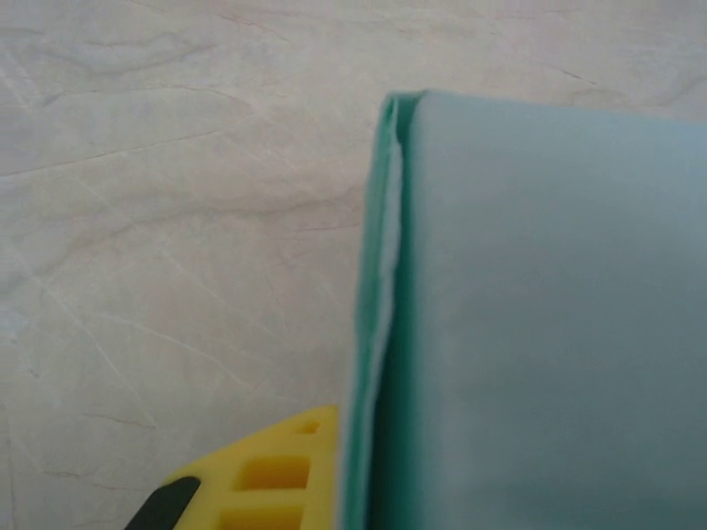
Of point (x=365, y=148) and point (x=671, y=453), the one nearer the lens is point (x=671, y=453).
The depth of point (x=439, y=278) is 124 millimetres.
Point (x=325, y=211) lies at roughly 174 millimetres from the camera.
